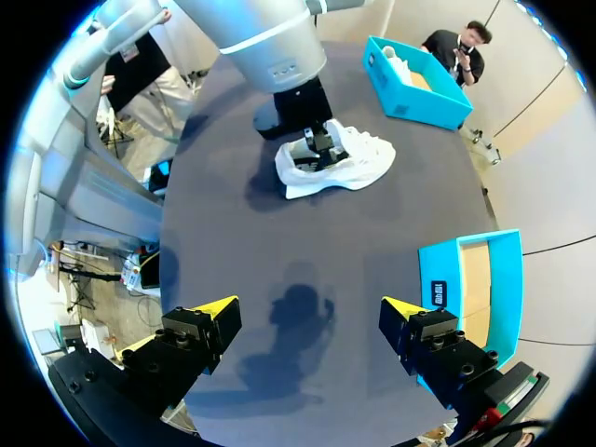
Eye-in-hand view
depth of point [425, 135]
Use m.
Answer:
0.499 metres
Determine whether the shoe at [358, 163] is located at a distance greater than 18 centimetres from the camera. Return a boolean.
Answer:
true
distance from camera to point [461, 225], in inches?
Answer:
17.3 inches
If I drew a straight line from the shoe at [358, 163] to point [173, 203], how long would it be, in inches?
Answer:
18.3 inches
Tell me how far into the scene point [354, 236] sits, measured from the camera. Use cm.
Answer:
42.2 centimetres
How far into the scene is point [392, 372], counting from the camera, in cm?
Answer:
35.4 centimetres
